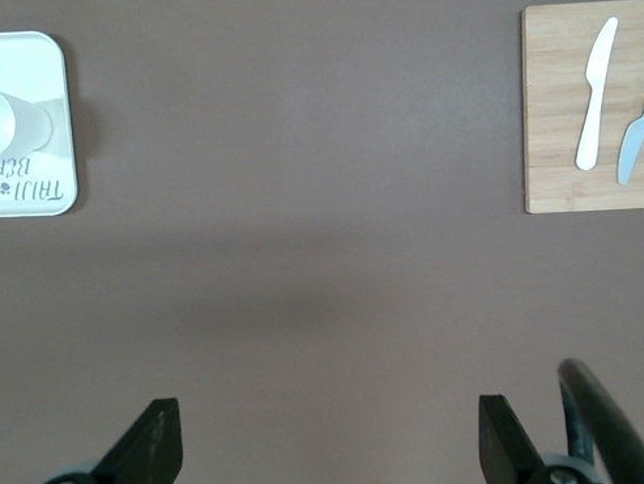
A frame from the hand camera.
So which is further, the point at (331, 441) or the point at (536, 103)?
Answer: the point at (331, 441)
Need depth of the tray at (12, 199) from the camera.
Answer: 25.9 inches
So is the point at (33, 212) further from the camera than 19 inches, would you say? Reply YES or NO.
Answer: YES
